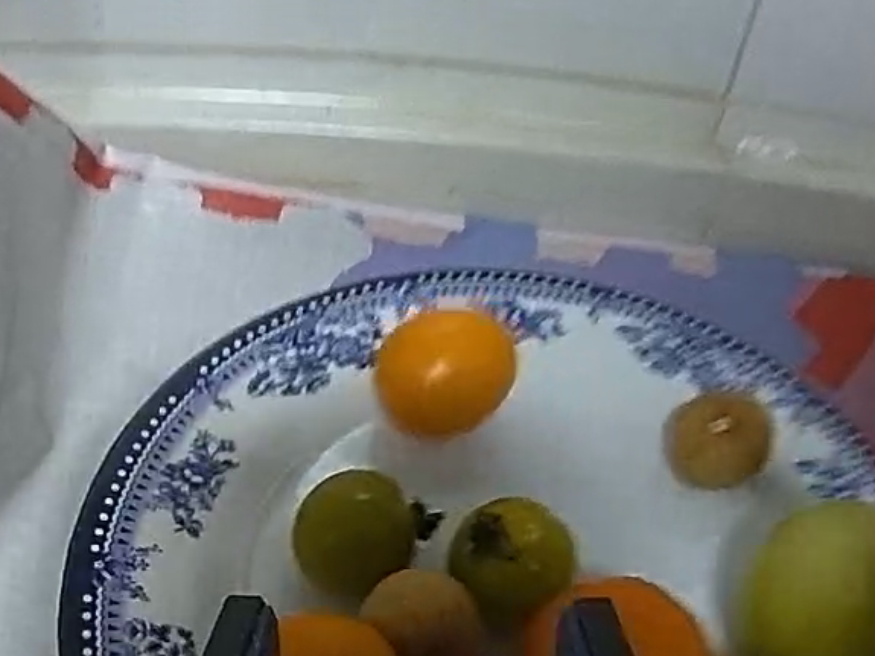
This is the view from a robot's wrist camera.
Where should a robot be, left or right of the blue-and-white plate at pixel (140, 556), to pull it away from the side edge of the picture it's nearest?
right
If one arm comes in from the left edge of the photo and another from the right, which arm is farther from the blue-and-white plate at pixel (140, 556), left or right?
right
